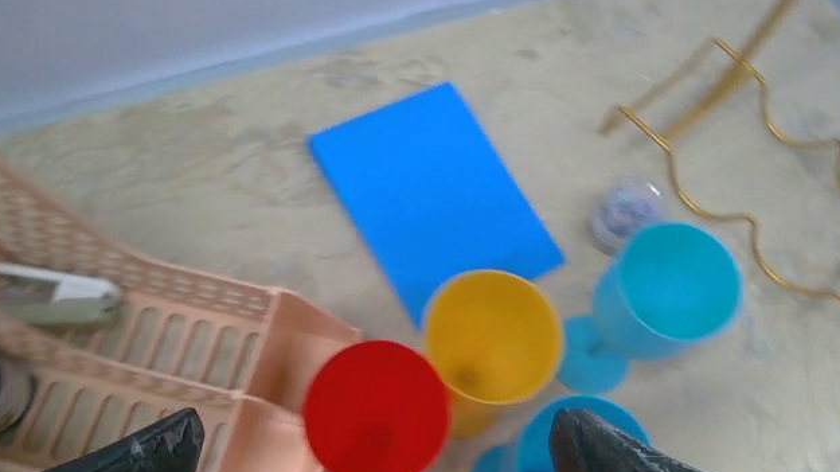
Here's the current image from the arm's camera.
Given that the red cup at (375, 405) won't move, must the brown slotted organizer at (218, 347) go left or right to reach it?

right

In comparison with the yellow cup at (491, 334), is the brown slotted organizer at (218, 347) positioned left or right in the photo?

left

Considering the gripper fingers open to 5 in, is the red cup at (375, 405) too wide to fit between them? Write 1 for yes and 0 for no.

0

